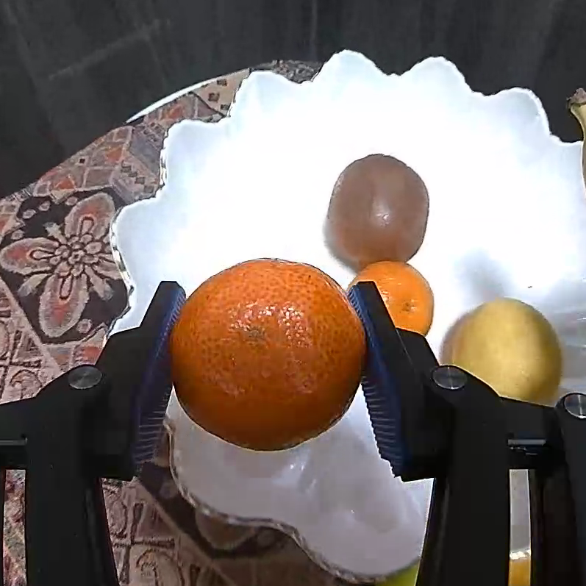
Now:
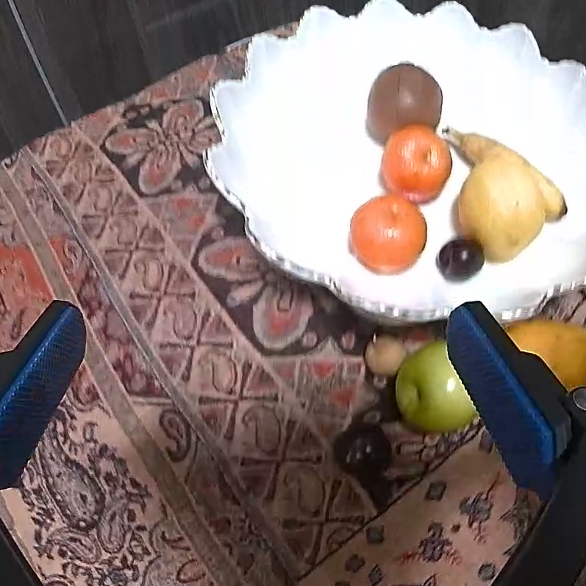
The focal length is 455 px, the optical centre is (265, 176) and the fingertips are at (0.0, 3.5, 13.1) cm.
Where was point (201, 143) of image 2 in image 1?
[111, 263]
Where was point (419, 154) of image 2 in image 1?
[398, 303]
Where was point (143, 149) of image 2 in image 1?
[42, 269]
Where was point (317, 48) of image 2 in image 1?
[261, 131]
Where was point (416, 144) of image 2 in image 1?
[394, 289]
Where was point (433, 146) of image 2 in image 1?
[415, 292]
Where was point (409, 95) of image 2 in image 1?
[385, 208]
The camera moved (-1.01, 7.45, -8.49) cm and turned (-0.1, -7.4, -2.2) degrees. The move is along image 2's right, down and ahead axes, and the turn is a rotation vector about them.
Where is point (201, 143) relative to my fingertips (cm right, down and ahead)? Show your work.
Same point in image 1: (111, 263)
Lens distortion: small
Corrected for the turn = (111, 263) rotated by (0.1, 7.4, 2.2) degrees = (171, 255)
Shift in y = 255 - 143 = 112 px
Pixels from centre = 255 - 176 = 79 px
Depth = (focal length · move down - pixels from centre · move ahead) / shift = (455 · 7.45 - 79 · (-8.49)) / 112 = (3389.75 - (-670.71)) / 112 = 4060.46 / 112 = 36.3 cm
Right of the camera = (x - centre x) · depth / focal length = (201 - 265) · 36.3 / 455 = -5.1 cm
Down from the camera = (y - centre y) · depth / focal length = (143 - 176) · 36.3 / 455 = -2.6 cm
From the fingertips = (right, down, depth) - fingertips = (-5.1, -2.6, 36.3) - (0.0, 3.5, 13.1) = (-5.1, -6.1, 23.2) cm
Between the fingers? no
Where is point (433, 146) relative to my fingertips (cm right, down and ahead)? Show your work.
Same point in image 1: (415, 292)
Lens distortion: significant, but it mostly cancels in the depth
Corrected for the turn = (415, 292) rotated by (0.1, 7.4, 2.2) degrees = (478, 304)
Shift in y = 304 - 146 = 158 px
Pixels from centre = 304 - 176 = 128 px
Depth = (focal length · move down - pixels from centre · move ahead) / shift = (455 · 7.45 - 128 · (-8.49)) / 158 = (3389.75 - (-1086.72)) / 158 = 4476.47 / 158 = 28.3 cm
Right of the camera ≈ 11.1 cm
Down from the camera ≈ -2.0 cm
From the fingertips = (right, down, depth) - fingertips = (11.1, -2.0, 28.3) - (0.0, 3.5, 13.1) = (11.1, -5.5, 15.2) cm
Between the fingers? no
